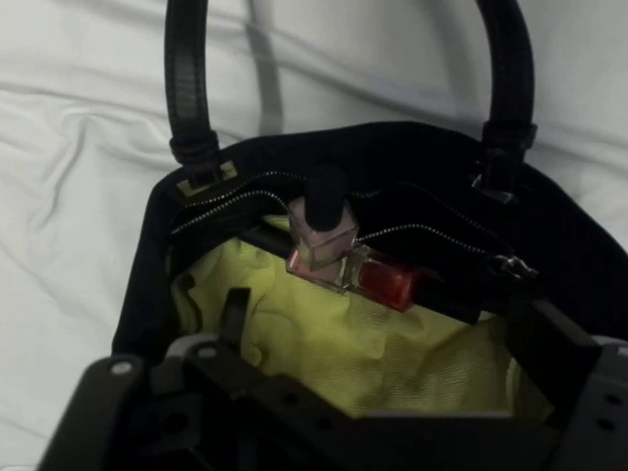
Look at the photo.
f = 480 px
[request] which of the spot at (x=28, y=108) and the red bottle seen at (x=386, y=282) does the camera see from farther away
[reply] My answer is the spot at (x=28, y=108).
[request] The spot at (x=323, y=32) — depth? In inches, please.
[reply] About 12.1 inches.
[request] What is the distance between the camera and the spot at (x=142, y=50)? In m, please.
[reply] I'd say 0.321 metres.
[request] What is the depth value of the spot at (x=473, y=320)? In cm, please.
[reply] Approximately 29.6 centimetres.
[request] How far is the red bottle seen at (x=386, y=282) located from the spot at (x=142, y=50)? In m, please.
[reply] Approximately 0.223 metres.
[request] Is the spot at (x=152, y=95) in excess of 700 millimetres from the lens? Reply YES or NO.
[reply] NO.
